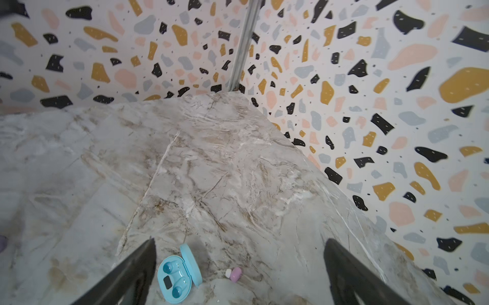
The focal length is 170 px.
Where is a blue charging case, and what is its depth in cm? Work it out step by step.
Position in the image: (179, 271)
Endpoints: (165, 258), (190, 288)
Size in pixels = sqrt((190 - 165)**2 + (288 - 258)**2) = 39 px
Physical size ~ 5.6 cm
Depth = focal length * physical size / size in pixels = 170 * 5.6 / 39 = 24.4 cm
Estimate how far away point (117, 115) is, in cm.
45.5
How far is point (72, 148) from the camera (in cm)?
35.9
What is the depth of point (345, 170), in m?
0.521
